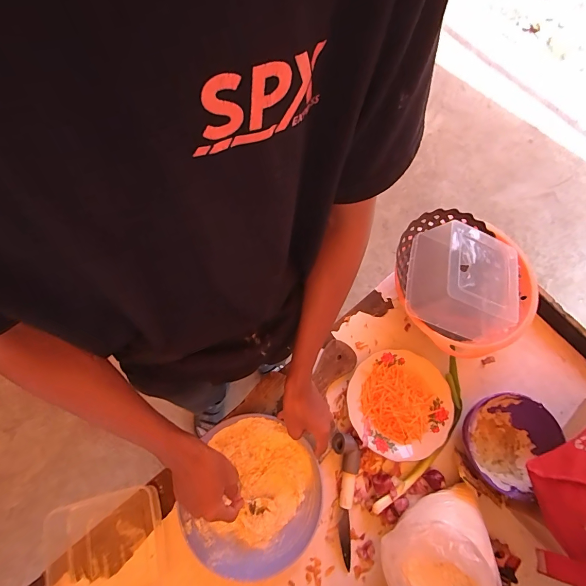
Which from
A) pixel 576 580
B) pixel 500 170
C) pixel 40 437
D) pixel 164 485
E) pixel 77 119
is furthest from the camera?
pixel 500 170

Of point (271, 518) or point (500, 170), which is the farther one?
point (500, 170)

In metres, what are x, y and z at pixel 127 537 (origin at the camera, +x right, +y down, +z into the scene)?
(-0.261, 0.387, 0.519)

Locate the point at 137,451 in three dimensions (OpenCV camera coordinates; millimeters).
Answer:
(-626, 640, 1320)

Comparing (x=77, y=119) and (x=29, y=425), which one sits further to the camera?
(x=29, y=425)

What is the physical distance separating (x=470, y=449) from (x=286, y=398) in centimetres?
30.8

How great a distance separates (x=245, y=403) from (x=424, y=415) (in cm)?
31.7

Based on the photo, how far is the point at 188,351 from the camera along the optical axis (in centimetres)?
38.0

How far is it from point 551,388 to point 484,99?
64.62 inches

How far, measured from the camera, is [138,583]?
500 millimetres

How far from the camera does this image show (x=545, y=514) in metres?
0.46

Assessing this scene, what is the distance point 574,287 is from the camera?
1.42 m

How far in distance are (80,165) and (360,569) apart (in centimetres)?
65.8

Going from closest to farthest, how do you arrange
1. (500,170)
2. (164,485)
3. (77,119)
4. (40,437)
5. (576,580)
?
(77,119) → (576,580) → (164,485) → (40,437) → (500,170)

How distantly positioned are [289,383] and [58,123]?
0.37 metres

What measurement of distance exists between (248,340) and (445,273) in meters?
0.40

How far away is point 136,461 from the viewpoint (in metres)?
1.30

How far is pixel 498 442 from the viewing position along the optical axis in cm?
57.9

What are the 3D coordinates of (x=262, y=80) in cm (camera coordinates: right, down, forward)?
(-1.5, -10.6, 16.3)

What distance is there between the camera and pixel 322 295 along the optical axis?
395 millimetres

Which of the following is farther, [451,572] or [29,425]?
[29,425]

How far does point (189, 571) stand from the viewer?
515mm

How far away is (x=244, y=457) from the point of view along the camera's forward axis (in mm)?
539
